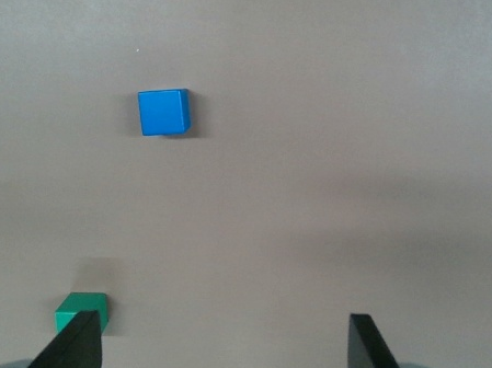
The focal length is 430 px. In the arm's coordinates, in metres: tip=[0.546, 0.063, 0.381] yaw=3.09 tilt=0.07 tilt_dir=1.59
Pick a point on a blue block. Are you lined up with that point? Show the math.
Blue block: pixel (164, 114)
Spot straight below the gripper: (243, 159)
Gap right in the picture ≈ -0.088 m
Gap up in the picture ≈ 0.063 m
Picture right, in the arm's axes = (cos(yaw), sin(yaw)) = (cos(3.09), sin(3.09)) = (-0.999, 0.052)
Picture up, in the arm's axes = (-sin(yaw), cos(yaw)) = (-0.052, -0.999)
Move = gap right × picture right + gap up × picture up = -0.088 × (-0.999, 0.052) + 0.063 × (-0.052, -0.999) = (0.085, -0.068) m
Goal = tip + move = (0.546, 0.063) + (0.085, -0.068) = (0.631, -0.005) m
Length of the move = √(0.085² + (-0.068)²) = 0.109 m
Lined up (within 0.02 m)? 0.109 ≥ 0.02, so no
